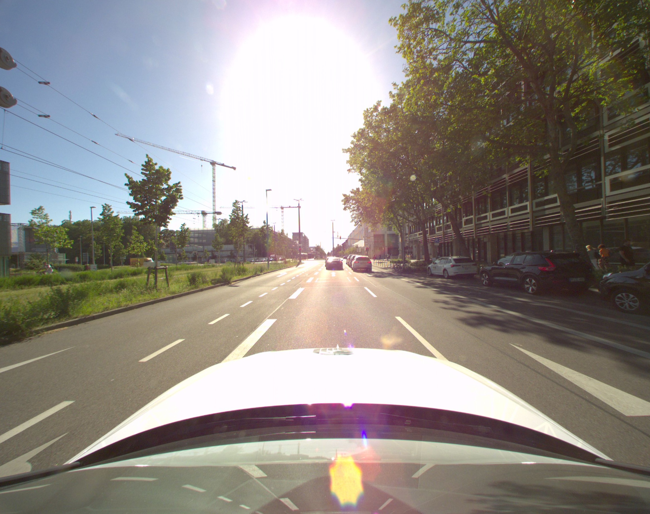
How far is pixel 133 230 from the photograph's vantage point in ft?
134

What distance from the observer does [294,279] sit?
651 inches

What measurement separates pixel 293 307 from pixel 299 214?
50.0m

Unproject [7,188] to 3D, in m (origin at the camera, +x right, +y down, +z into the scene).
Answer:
(-37.60, -7.72, 28.41)

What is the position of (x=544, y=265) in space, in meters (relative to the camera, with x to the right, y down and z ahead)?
(7.69, 0.34, 8.71)

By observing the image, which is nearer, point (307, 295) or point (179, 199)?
point (307, 295)

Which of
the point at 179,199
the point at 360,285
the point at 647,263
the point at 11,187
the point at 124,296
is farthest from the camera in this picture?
the point at 11,187

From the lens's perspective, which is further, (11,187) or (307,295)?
(11,187)

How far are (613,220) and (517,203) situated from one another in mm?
7710

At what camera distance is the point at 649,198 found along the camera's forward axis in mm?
12207

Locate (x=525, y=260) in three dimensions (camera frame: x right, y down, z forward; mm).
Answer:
(9214, 207, 11429)

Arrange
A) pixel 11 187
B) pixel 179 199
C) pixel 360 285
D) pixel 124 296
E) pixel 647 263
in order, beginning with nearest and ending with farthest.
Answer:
pixel 647 263
pixel 124 296
pixel 179 199
pixel 360 285
pixel 11 187

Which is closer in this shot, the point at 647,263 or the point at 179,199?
the point at 647,263

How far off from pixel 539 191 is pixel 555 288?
64.8 feet

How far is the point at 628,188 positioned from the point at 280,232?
36.3 metres

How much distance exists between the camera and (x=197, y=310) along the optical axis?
7115 millimetres

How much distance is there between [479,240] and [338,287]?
29027 mm

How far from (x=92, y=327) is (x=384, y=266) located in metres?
31.2

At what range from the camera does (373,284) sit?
43.7 feet

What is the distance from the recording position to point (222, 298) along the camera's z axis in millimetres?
9030

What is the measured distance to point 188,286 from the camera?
11076mm

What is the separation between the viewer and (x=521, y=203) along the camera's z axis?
20319 mm

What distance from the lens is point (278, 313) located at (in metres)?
6.50
